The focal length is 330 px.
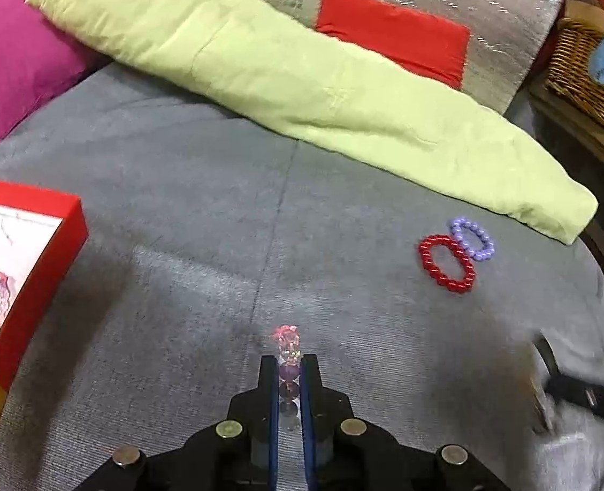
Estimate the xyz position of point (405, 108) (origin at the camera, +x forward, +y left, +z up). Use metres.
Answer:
(0.353, -0.123, 0.164)

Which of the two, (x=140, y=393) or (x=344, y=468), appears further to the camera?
(x=140, y=393)

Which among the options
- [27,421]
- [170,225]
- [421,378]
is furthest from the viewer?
[170,225]

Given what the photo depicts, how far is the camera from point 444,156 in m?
0.375

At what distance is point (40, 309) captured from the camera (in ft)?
0.425

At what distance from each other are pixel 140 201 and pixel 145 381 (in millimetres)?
135

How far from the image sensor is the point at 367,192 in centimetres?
31.3

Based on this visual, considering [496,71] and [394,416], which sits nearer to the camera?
[394,416]

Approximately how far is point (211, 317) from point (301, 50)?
0.295 m

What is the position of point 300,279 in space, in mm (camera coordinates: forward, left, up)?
(210, 1, -22)

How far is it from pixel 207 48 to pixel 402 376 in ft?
1.109

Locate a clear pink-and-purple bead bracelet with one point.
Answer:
[288,349]

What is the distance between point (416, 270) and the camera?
0.817 ft

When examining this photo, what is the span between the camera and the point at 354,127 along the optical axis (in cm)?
34.7

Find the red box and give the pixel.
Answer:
[15, 287]

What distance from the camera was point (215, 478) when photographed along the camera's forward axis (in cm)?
5.4

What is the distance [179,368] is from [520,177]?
0.468m

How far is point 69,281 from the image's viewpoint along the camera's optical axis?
0.507ft

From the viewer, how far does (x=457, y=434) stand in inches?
6.12
